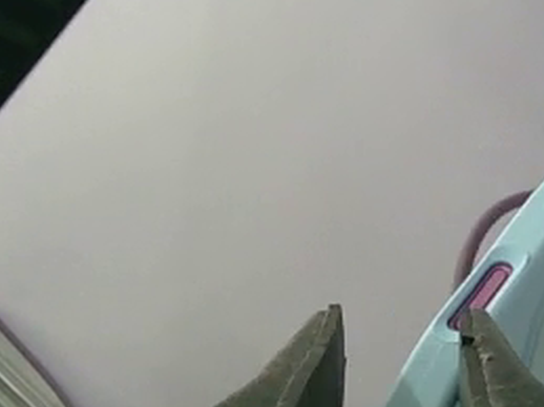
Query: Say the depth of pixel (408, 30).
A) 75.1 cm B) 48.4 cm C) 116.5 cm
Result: A) 75.1 cm
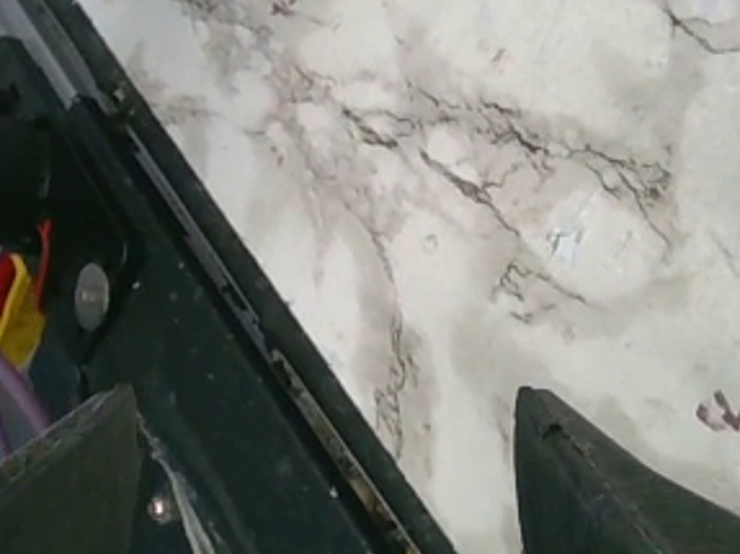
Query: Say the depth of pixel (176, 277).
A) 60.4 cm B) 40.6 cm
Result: B) 40.6 cm
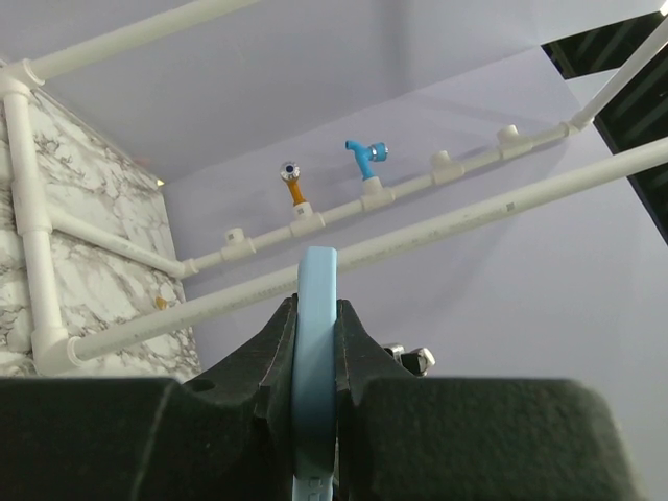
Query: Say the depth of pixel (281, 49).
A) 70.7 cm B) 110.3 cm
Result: A) 70.7 cm
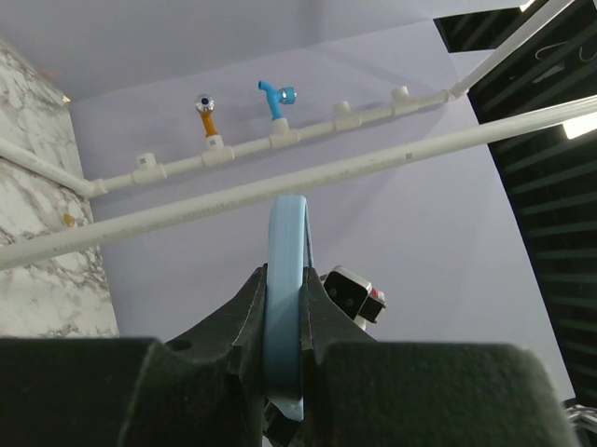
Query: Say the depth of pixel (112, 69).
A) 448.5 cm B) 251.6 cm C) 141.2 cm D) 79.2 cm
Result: D) 79.2 cm
